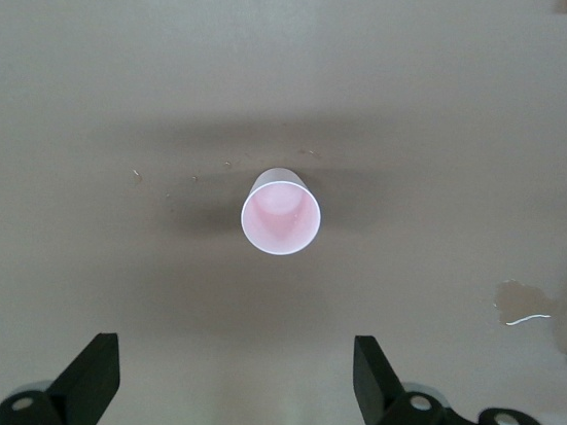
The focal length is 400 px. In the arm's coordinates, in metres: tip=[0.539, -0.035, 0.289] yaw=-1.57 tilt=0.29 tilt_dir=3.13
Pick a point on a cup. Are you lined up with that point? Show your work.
Cup: pixel (279, 219)
Going straight down, the gripper lands at: (254, 148)
Error right in the picture ≈ 0.026 m
Error up in the picture ≈ -0.078 m
Picture right, in the arm's axes = (cos(yaw), sin(yaw)) = (cos(-1.57), sin(-1.57)) = (0.001, -1.000)
Picture up, in the arm's axes = (-sin(yaw), cos(yaw)) = (1.000, 0.001)
Move = error right × picture right + error up × picture up = 0.026 × (0.001, -1.000) + (-0.078) × (1.000, 0.001) = (-0.078, -0.026) m
Target = tip + move = (0.539, -0.035) + (-0.078, -0.026) = (0.461, -0.061) m
Distance to move = √((-0.078)² + (-0.026)²) = 0.082 m
Lined up (within 0.02 m)? 0.082 ≥ 0.02, so no
